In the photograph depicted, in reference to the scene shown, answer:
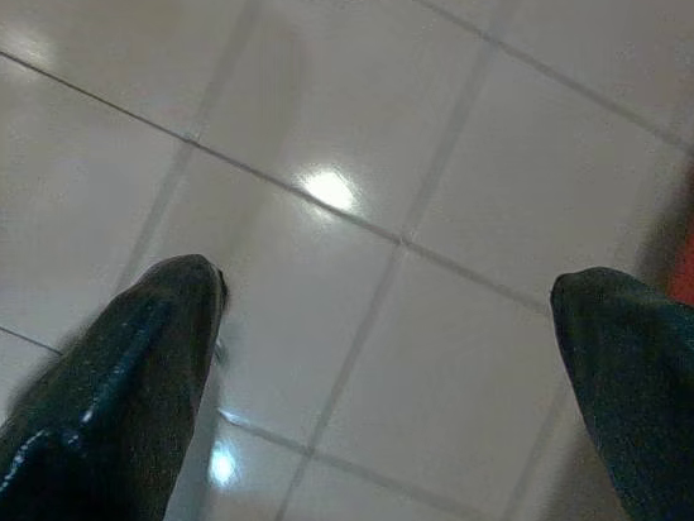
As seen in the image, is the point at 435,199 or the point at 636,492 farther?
the point at 435,199

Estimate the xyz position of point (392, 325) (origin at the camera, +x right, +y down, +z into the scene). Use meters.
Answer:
(0.059, 0.085, 0.679)

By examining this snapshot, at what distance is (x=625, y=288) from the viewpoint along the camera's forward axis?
0.083 meters

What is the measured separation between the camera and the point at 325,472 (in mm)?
673

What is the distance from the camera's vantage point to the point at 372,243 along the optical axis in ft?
2.192

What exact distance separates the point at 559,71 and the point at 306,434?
586mm

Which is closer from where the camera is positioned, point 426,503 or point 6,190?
point 6,190

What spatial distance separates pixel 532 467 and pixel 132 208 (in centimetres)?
63.3

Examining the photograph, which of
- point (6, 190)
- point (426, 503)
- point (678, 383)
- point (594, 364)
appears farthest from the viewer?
point (426, 503)

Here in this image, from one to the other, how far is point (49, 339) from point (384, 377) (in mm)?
415

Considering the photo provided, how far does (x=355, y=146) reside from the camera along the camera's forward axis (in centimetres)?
65.6

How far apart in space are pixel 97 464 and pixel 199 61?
635 millimetres

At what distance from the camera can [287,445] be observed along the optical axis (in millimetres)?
662

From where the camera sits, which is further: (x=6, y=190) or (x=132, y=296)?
(x=6, y=190)

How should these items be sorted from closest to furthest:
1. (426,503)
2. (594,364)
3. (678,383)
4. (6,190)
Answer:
1. (678,383)
2. (594,364)
3. (6,190)
4. (426,503)

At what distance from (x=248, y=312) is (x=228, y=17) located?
0.362 m

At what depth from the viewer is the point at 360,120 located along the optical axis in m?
0.656

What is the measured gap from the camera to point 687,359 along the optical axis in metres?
0.065

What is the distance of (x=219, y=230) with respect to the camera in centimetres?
63.3

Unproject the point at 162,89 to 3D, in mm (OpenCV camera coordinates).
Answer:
(-221, -205, 609)

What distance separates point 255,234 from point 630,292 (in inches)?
22.95

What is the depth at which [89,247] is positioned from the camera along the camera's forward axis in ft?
1.998

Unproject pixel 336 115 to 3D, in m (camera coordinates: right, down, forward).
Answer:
(-0.013, -0.183, 0.650)
